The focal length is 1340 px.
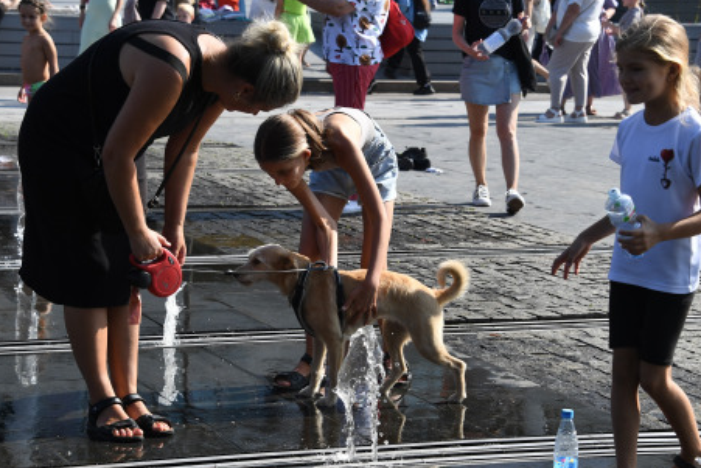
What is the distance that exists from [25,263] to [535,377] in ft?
8.20

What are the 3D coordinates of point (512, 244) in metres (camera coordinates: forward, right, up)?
(9.73, 1.18, -0.08)

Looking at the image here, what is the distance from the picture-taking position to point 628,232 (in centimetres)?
441

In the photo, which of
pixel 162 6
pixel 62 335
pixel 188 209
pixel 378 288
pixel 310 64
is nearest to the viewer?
pixel 378 288

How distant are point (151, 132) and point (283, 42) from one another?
1.96 ft

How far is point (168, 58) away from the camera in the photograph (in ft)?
16.1

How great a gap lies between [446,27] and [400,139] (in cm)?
762

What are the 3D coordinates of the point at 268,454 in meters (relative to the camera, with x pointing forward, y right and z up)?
(5.25, -0.32, -0.87)

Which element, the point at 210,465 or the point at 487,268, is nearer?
the point at 210,465

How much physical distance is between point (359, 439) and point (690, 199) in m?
1.70

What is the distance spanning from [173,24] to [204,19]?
1763 centimetres

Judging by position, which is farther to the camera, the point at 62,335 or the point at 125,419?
the point at 62,335

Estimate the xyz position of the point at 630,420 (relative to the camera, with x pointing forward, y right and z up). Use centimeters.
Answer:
(477, 100, -67)

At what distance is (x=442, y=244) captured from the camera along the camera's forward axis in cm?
963

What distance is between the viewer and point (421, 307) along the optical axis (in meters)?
5.84

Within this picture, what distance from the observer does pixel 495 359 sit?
22.2 feet

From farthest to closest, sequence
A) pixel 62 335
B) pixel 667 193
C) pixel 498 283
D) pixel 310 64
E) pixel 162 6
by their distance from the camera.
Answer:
1. pixel 310 64
2. pixel 162 6
3. pixel 498 283
4. pixel 62 335
5. pixel 667 193

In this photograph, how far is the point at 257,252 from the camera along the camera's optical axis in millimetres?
5864

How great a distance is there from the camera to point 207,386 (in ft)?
20.3

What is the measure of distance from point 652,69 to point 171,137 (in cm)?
196

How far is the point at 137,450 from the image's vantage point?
5.26 metres

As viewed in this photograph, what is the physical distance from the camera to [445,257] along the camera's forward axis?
9228 millimetres

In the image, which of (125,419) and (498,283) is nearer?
(125,419)
